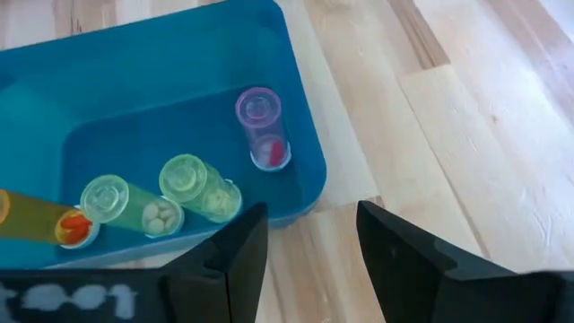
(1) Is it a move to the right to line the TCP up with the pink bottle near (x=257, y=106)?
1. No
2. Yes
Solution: 1.
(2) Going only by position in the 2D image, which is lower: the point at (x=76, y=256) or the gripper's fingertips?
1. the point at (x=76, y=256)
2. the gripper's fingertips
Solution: 1.
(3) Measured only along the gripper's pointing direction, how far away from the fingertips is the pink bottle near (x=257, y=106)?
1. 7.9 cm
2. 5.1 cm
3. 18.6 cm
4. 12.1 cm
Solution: 2.
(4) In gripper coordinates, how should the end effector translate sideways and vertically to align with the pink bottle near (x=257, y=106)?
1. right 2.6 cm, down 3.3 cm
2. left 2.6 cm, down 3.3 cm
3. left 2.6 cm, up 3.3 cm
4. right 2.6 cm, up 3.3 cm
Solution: 3.
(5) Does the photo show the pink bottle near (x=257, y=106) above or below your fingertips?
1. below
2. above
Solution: 2.
